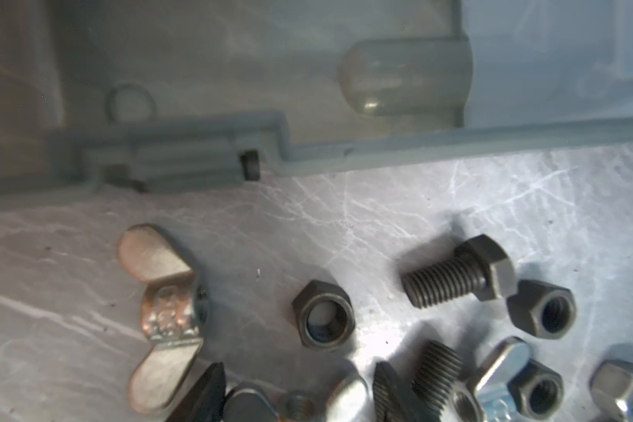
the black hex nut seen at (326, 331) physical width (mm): 20
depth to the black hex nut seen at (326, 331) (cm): 9.9
